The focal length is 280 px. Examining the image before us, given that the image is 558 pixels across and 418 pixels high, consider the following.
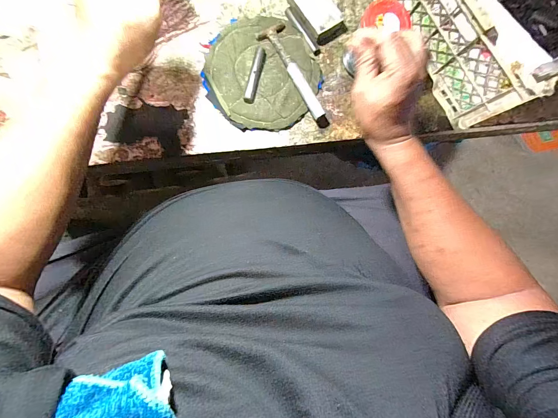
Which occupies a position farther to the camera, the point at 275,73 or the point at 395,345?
the point at 275,73

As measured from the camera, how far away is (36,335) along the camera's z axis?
218 millimetres

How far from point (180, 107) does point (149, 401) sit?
39.3 cm

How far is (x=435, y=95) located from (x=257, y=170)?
59.0cm

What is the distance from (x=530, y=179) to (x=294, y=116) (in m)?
1.16

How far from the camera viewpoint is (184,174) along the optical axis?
0.90m

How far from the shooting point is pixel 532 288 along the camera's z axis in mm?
293

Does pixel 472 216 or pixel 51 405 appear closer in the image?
pixel 51 405

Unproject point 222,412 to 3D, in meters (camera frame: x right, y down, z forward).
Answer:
(-0.032, 0.118, 0.162)

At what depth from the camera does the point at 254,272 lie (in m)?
0.26

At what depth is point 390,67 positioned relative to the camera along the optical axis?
11.71 inches

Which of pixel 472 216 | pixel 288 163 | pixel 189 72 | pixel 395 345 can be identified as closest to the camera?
pixel 395 345

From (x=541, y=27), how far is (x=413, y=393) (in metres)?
0.63

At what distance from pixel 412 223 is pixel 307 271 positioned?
17.1 centimetres

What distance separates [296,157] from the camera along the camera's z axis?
96.6 centimetres

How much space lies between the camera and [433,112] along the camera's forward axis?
1.529 ft

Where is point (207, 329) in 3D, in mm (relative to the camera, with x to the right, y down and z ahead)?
(-53, 90, 210)

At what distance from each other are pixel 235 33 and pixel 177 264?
356 mm

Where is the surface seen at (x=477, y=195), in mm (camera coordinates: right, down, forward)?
(757, -51, 1072)

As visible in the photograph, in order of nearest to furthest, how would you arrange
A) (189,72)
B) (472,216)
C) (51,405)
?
(51,405)
(472,216)
(189,72)

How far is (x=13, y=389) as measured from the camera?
0.15 metres

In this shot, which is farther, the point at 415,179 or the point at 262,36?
the point at 262,36

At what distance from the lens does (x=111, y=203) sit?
861 mm
